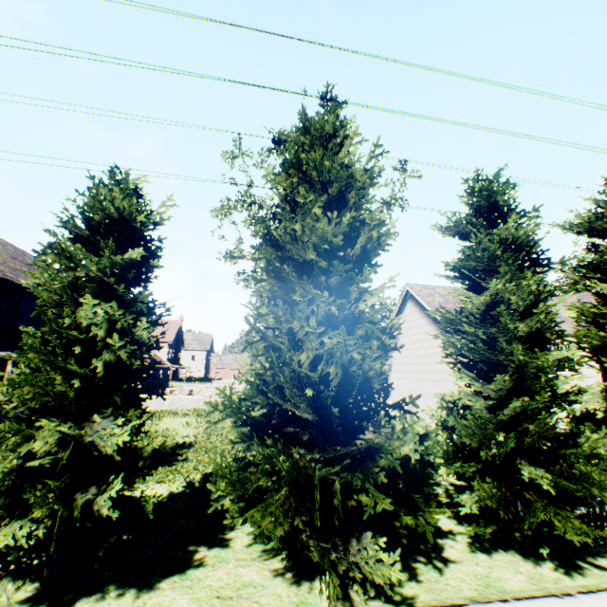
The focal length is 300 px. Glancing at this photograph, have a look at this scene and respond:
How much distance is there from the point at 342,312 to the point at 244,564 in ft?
20.1

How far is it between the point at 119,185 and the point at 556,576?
542 inches

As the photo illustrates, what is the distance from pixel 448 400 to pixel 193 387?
105 feet

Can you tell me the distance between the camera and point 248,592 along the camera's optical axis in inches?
236

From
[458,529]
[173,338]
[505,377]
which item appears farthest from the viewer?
[173,338]

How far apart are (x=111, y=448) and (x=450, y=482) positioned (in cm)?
1179

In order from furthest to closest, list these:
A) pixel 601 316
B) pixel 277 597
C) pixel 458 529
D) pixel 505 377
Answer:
pixel 601 316 > pixel 458 529 > pixel 505 377 > pixel 277 597

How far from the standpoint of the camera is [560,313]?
24.1m

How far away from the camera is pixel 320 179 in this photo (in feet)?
25.8

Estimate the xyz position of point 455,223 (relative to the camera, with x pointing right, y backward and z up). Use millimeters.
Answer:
(5000, -9969, 2632)

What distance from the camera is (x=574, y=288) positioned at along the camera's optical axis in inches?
1287

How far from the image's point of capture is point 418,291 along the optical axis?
24.1 metres

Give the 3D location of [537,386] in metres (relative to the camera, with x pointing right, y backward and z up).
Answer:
(5.77, -7.48, -2.05)

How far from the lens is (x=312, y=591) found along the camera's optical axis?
609 cm

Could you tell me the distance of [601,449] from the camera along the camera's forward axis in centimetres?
793

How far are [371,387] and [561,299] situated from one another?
21.3 ft

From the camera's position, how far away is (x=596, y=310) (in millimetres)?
10016

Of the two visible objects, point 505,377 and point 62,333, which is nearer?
point 62,333

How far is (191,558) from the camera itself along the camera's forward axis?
703 centimetres

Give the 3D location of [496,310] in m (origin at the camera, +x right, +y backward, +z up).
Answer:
(5.17, -8.13, -0.19)

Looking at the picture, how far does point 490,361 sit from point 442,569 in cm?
502

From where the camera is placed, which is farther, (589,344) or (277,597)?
(589,344)

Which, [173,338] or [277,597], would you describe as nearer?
[277,597]
